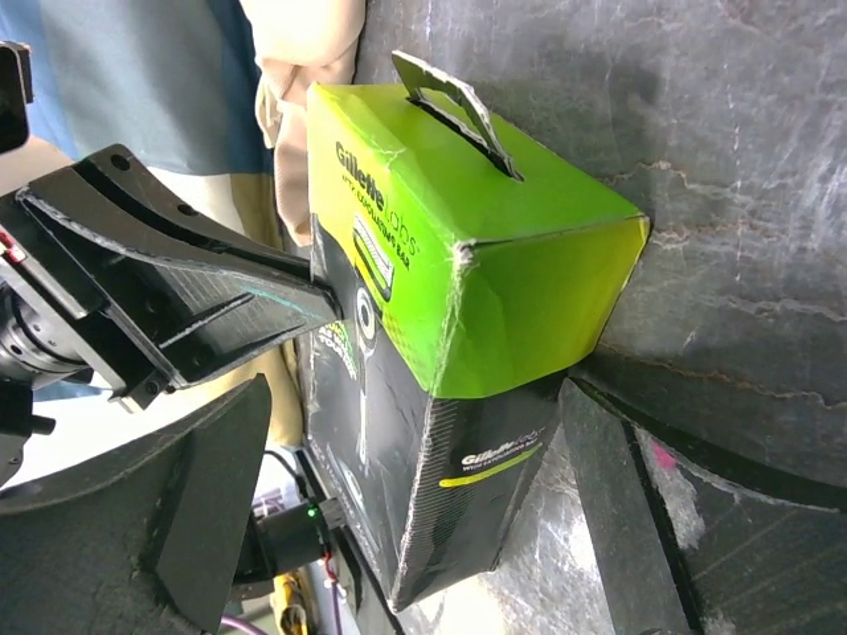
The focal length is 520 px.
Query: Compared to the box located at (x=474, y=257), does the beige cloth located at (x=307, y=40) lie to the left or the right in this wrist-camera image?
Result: left
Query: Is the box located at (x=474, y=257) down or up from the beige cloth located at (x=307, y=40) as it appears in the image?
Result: down
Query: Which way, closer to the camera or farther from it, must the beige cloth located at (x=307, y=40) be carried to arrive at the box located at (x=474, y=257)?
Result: closer
